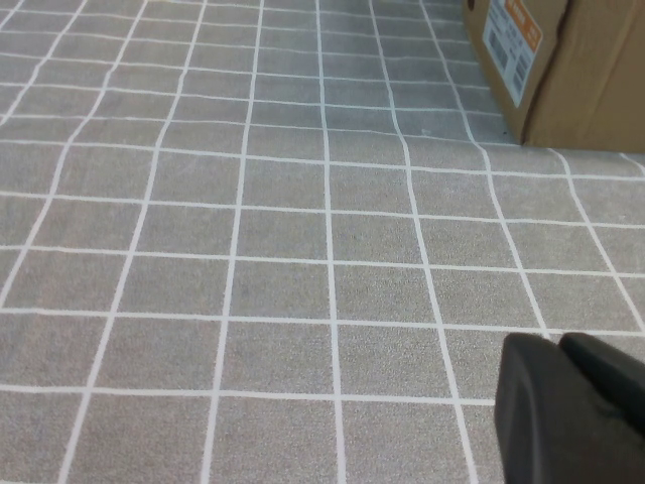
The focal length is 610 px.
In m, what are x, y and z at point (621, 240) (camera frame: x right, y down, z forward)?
(0.164, -0.008, 0.336)

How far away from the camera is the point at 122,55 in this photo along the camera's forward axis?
45.4cm

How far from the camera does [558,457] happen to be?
2.71 inches

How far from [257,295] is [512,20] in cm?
26.8

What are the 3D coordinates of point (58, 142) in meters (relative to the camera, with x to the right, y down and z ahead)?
(-0.155, -0.067, 0.367)

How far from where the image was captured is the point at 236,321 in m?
0.276

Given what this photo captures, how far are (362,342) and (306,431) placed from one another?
5.1 centimetres

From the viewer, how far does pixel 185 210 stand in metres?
0.330

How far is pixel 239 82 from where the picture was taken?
0.437m

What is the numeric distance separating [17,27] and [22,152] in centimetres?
17.7

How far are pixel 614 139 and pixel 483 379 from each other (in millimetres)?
220

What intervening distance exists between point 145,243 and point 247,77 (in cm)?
18.5

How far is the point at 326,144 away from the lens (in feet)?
1.263

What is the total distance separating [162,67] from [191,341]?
0.840 feet

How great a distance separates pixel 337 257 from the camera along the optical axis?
31.1cm

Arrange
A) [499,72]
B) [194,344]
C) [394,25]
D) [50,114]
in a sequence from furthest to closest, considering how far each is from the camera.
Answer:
1. [394,25]
2. [499,72]
3. [50,114]
4. [194,344]

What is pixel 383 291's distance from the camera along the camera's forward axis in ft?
0.970

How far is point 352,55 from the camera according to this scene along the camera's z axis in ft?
1.567

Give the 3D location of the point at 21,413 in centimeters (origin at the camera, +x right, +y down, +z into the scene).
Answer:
(-11.3, 6.0, 23.5)

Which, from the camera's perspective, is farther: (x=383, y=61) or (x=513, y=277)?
(x=383, y=61)

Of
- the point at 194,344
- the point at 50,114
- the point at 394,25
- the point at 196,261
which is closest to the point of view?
the point at 194,344

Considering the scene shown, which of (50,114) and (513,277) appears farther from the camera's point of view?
(50,114)

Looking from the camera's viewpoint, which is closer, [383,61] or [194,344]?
[194,344]
